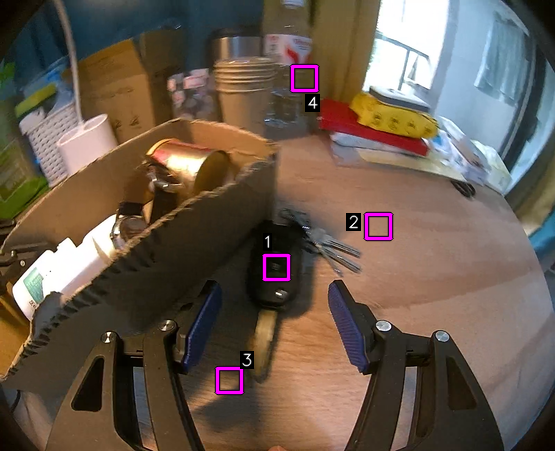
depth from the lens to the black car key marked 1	13.7 centimetres
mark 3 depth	10.3 centimetres
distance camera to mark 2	18.9 centimetres
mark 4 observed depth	26.9 centimetres
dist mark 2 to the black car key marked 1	11.5 centimetres
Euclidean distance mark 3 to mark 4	36.9 centimetres
